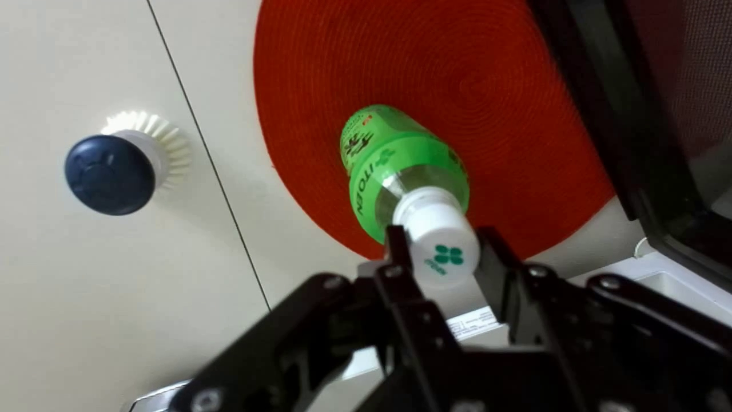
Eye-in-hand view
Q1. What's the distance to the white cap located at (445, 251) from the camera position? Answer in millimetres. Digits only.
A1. 164

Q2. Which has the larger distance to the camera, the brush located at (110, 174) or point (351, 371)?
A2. point (351, 371)

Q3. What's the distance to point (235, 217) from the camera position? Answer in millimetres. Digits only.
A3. 385

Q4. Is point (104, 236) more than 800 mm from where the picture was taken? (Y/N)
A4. N.

